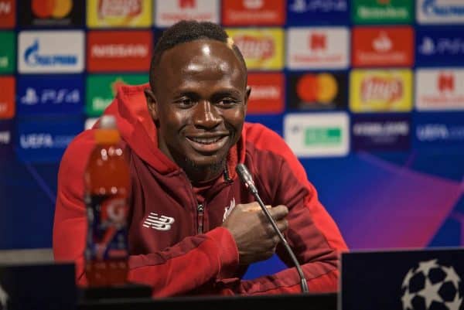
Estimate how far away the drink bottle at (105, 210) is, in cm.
397.3
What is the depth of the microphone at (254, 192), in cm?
426.3
